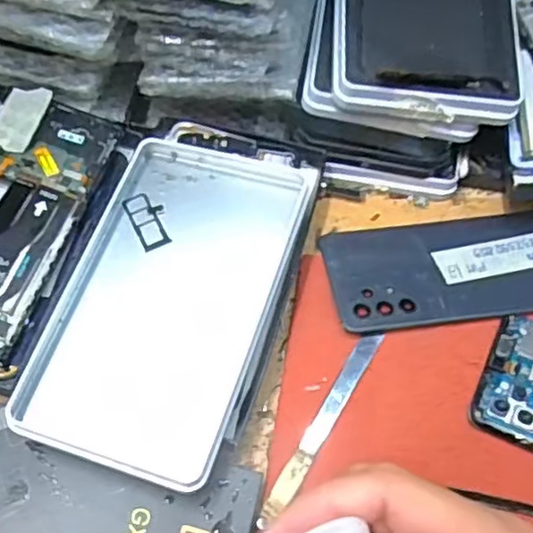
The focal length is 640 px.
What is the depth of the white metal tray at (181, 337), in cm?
33.2
